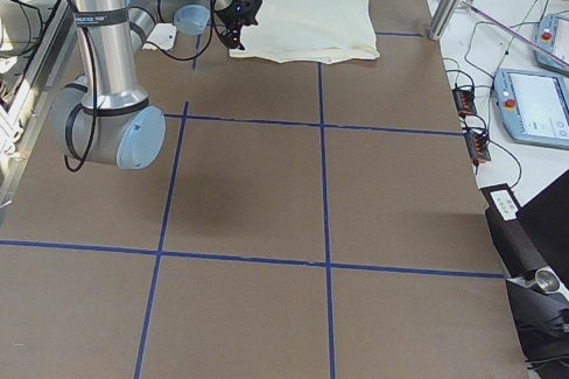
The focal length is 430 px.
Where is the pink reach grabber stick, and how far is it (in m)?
(468, 4), 1.680 m
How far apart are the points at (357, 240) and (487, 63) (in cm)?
91.2
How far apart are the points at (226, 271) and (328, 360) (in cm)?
28.3
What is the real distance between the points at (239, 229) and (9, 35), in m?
2.076
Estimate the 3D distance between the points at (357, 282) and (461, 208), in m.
0.344
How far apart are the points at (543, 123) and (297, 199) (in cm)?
85.5
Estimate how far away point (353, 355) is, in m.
0.897
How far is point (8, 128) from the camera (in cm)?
210.3
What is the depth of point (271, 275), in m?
0.992
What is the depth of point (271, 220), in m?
1.068
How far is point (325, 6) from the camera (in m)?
1.518
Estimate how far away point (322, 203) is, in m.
1.096
